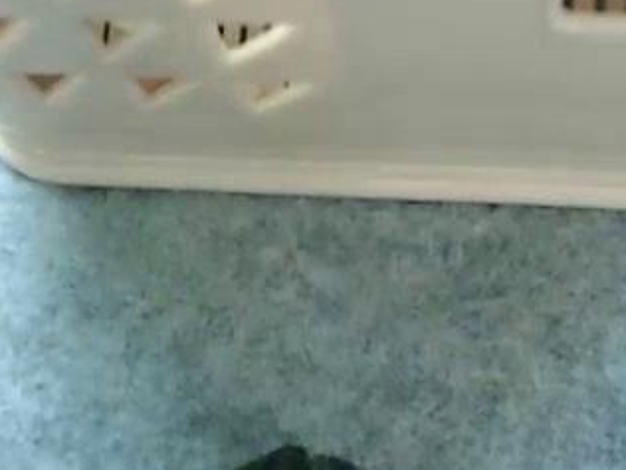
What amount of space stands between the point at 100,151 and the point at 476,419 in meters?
0.076

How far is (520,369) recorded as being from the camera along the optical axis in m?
0.140

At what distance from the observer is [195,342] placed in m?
0.149

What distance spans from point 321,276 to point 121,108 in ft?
0.137

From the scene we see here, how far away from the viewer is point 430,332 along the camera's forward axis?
0.144 m

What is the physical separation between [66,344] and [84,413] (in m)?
0.012

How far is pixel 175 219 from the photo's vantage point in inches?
6.14

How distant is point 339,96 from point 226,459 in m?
0.062

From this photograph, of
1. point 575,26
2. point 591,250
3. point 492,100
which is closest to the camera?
point 575,26

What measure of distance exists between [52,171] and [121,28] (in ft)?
0.162

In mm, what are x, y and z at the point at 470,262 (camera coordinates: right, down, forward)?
(26, 5, 146)

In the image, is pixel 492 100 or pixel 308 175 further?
pixel 308 175

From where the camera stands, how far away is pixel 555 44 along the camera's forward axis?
99 mm

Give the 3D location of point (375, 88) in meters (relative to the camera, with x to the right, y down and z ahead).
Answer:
(0.008, -0.019, 0.115)

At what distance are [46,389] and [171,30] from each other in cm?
7.2

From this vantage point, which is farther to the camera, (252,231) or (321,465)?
(252,231)

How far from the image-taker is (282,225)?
0.501 feet

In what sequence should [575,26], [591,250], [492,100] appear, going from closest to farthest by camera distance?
[575,26], [492,100], [591,250]

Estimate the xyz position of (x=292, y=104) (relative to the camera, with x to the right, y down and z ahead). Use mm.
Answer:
(-3, -18, 124)

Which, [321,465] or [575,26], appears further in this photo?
[321,465]

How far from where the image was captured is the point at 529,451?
0.136m

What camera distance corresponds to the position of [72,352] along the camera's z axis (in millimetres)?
152

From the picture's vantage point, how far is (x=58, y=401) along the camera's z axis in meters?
0.150
